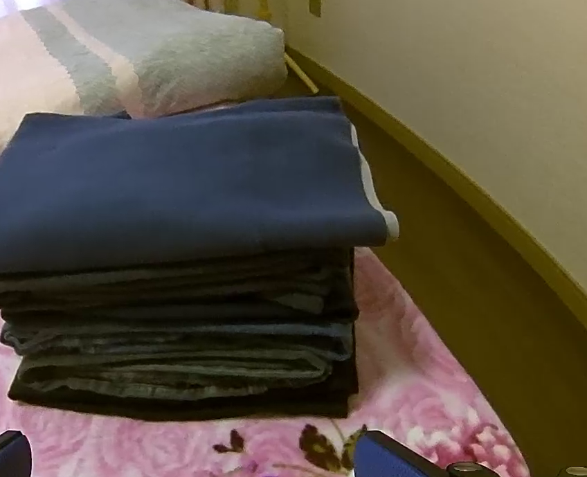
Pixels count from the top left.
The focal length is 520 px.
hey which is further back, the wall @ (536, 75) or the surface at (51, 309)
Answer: the wall @ (536, 75)
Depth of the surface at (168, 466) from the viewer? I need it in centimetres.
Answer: 45.7 centimetres
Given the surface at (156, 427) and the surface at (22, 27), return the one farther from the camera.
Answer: the surface at (22, 27)
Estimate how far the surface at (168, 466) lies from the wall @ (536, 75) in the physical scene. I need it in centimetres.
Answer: 127.0 centimetres
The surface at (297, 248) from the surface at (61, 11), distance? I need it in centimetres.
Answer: 109.5 centimetres
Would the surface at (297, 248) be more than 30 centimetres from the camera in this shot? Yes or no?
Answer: yes
